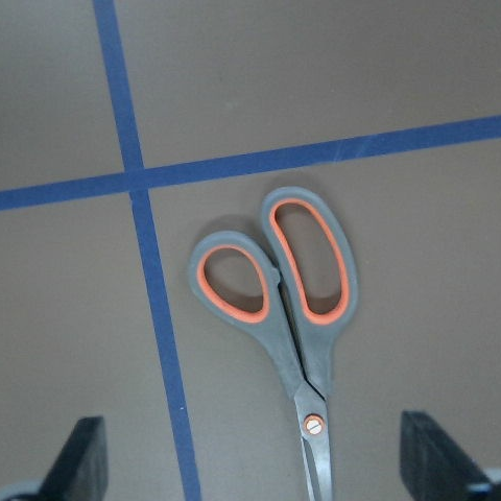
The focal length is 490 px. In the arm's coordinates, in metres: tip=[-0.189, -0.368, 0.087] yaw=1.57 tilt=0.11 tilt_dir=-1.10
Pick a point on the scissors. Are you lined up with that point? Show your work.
Scissors: at (299, 352)
Spot straight below the gripper: (255, 337)
Offset right in the image ≈ 0.023 m
Offset up in the image ≈ -0.008 m
Image right, in the arm's axes = (cos(yaw), sin(yaw)) = (cos(1.57), sin(1.57)) = (0.001, 1.000)
Image up, in the arm's axes = (-sin(yaw), cos(yaw)) = (-1.000, 0.001)
Move = offset right × image right + offset up × image up = 0.023 × (0.001, 1.000) + (-0.008) × (-1.000, 0.001) = (0.008, 0.023) m
New position = tip + move = (-0.189, -0.368) + (0.008, 0.023) = (-0.181, -0.345) m
Distance to move = √(0.008² + 0.023²) = 0.024 m
Lined up (within 0.02 m)? 0.024 ≥ 0.02, so no
